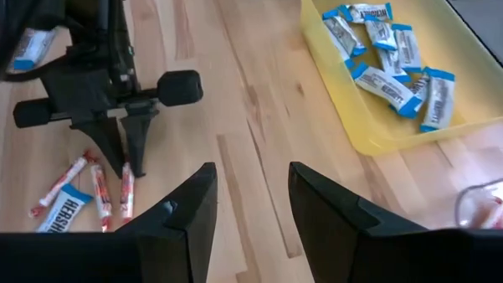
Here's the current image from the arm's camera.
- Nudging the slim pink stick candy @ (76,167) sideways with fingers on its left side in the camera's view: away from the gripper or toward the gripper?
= toward the gripper
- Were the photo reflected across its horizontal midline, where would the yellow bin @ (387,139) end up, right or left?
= right
